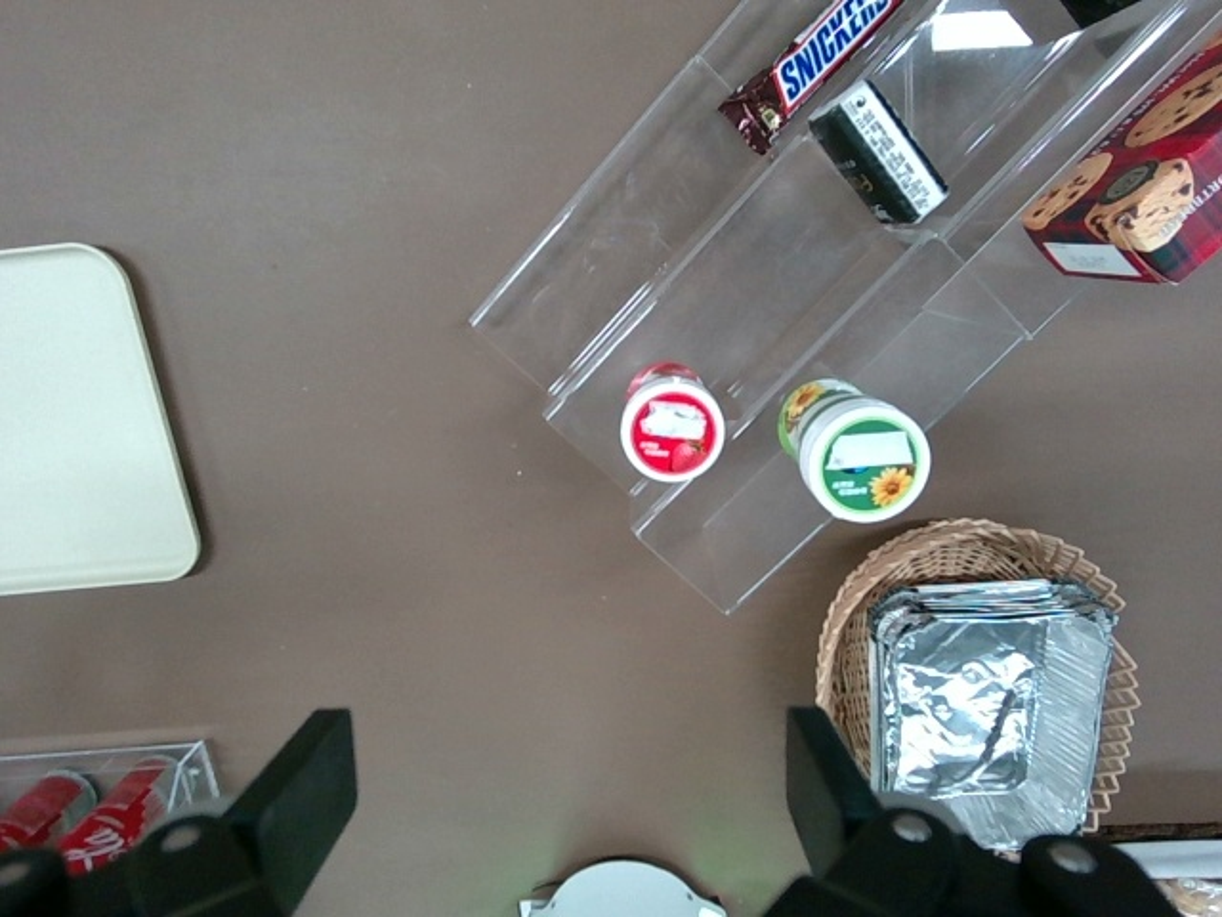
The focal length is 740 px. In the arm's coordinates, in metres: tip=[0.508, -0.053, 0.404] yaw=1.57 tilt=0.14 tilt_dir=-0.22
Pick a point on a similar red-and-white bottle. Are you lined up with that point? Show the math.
Similar red-and-white bottle: pixel (669, 426)
Going straight down, the gripper lands at: (616, 443)
Gap right in the picture ≈ 0.028 m
Gap up in the picture ≈ 0.008 m
Picture right, in the arm's axes = (cos(yaw), sin(yaw)) = (cos(1.57), sin(1.57)) = (0.001, 1.000)
Picture up, in the arm's axes = (-sin(yaw), cos(yaw)) = (-1.000, 0.001)
Move = gap right * picture right + gap up * picture up = 0.028 * (0.001, 1.000) + 0.008 * (-1.000, 0.001) = (-0.008, 0.028) m
New position = tip + move = (0.508, -0.053) + (-0.008, 0.028) = (0.500, -0.025) m
Length of the move = sqrt((-0.008)^2 + 0.028^2) = 0.029 m
Lined up (within 0.02 m)? 0.029 >= 0.02, so no
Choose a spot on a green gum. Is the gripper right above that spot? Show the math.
Green gum: pixel (862, 453)
Going straight down, the gripper lands at: (616, 443)
Gap right in the picture ≈ 0.110 m
Gap up in the picture ≈ 0.009 m
Picture right, in the arm's axes = (cos(yaw), sin(yaw)) = (cos(1.57), sin(1.57)) = (0.001, 1.000)
Picture up, in the arm's axes = (-sin(yaw), cos(yaw)) = (-1.000, 0.001)
Move = gap right * picture right + gap up * picture up = 0.110 * (0.001, 1.000) + 0.009 * (-1.000, 0.001) = (-0.009, 0.110) m
New position = tip + move = (0.508, -0.053) + (-0.009, 0.110) = (0.499, 0.057) m
Length of the move = sqrt((-0.009)^2 + 0.110^2) = 0.110 m
Lined up (within 0.02 m)? 0.110 >= 0.02, so no
